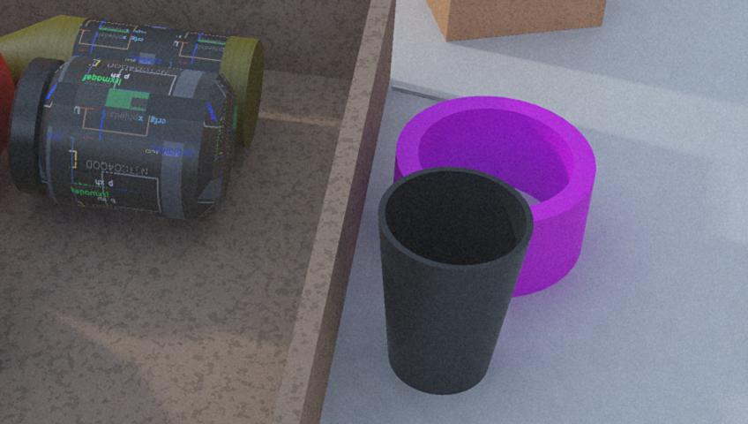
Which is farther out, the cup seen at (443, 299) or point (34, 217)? Point (34, 217)
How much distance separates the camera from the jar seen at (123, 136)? ~732 millimeters
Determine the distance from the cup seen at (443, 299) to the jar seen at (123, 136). ~175 millimeters
